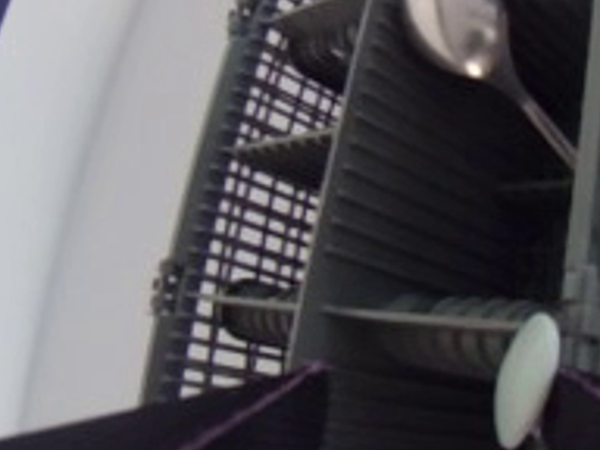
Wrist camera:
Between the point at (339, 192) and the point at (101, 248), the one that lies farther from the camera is the point at (101, 248).
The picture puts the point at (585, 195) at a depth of 5.0 inches.
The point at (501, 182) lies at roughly 8.6 inches from the camera.
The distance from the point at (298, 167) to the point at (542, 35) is 3.6 inches.
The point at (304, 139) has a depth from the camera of 8.7 inches.
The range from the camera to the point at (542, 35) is 7.6 inches.
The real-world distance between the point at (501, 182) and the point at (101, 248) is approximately 17.6 inches.
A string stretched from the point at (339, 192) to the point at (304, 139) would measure 1.5 inches.
